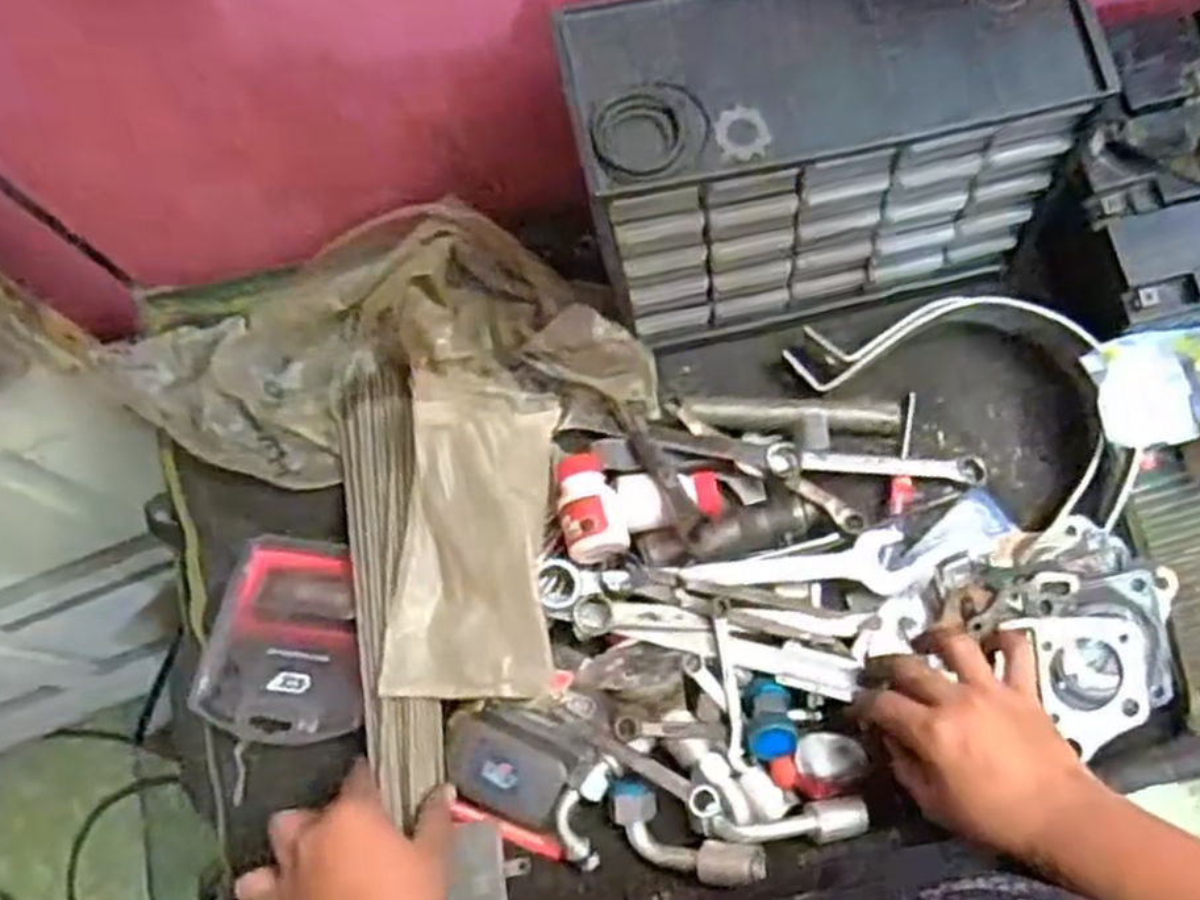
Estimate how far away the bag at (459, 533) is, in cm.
66.3
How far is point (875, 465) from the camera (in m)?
0.698
